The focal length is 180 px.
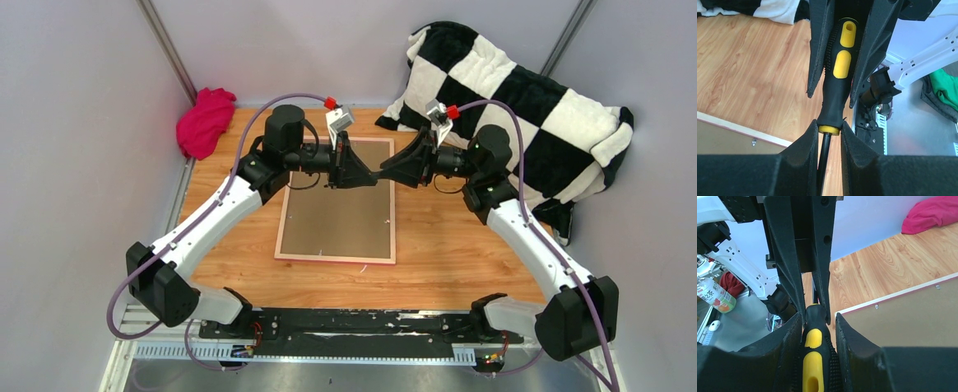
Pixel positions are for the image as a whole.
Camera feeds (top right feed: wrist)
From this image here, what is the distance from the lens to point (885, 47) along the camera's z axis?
17.1cm

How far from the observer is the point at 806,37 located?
2.081ft

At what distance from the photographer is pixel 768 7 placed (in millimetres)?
535

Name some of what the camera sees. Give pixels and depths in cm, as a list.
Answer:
- yellow collar (828,130): 12.6 cm

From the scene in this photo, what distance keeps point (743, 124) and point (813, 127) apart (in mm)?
358

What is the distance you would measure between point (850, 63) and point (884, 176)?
0.116m

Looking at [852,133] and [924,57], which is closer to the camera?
[852,133]

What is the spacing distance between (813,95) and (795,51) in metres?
0.162

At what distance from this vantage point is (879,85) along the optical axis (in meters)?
0.495

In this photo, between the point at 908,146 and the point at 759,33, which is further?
the point at 908,146

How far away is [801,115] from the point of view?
49.3 cm

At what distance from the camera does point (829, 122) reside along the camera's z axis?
4.96 inches

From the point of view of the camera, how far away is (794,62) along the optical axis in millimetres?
563

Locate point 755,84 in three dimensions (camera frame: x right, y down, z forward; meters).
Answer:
(-0.189, -0.034, 0.478)

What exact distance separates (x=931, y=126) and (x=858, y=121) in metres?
0.352

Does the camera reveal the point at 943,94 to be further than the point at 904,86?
Yes

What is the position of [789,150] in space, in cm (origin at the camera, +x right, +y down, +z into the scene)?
(-1.7, 2.4, 8.3)

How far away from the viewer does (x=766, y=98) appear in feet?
1.559
